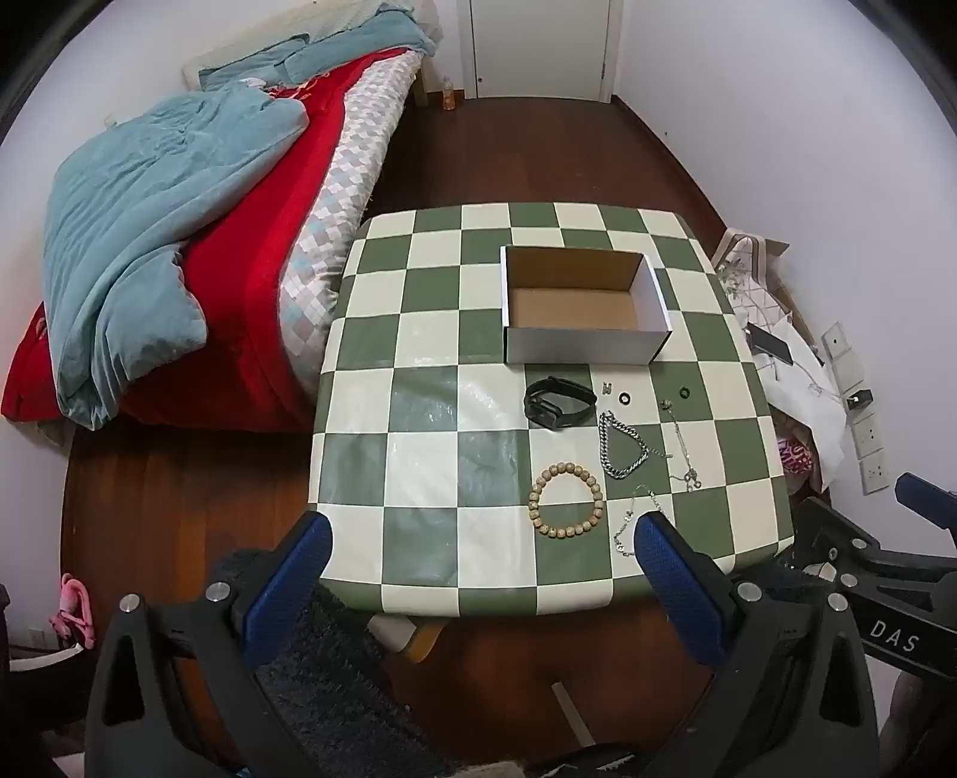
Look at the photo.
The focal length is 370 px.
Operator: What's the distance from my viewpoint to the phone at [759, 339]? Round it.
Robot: 69 centimetres.
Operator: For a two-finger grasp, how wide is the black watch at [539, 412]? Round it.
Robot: 7 centimetres.
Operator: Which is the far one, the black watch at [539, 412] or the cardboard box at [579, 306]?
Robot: The cardboard box.
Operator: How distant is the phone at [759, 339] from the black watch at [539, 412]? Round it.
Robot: 70 centimetres.
